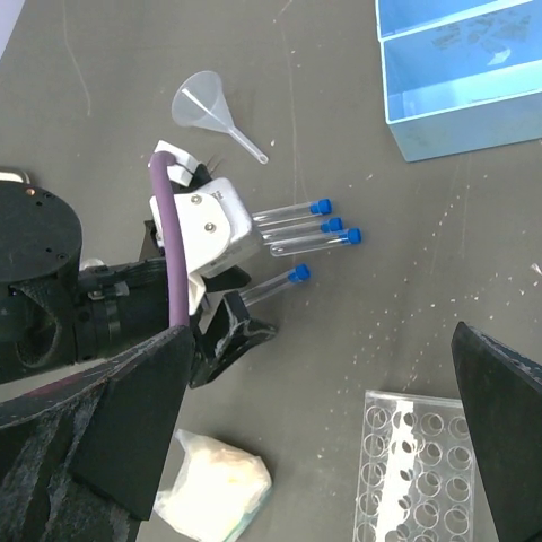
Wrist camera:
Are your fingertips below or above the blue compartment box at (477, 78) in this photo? below
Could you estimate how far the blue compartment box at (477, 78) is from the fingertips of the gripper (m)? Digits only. 0.323
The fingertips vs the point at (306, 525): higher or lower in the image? higher
